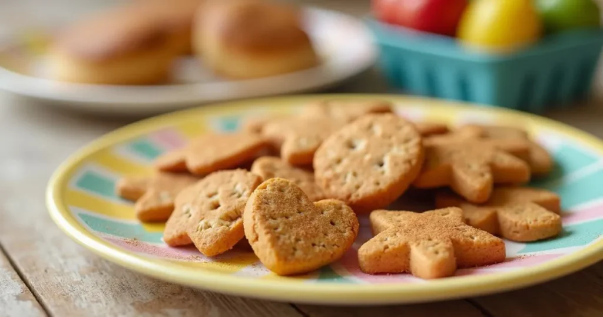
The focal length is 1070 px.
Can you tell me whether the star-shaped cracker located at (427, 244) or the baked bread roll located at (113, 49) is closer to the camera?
the star-shaped cracker
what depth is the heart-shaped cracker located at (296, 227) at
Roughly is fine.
40 cm
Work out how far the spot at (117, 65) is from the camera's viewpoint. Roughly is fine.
68 cm
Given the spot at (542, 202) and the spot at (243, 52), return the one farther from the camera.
the spot at (243, 52)
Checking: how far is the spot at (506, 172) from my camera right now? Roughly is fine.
46 cm
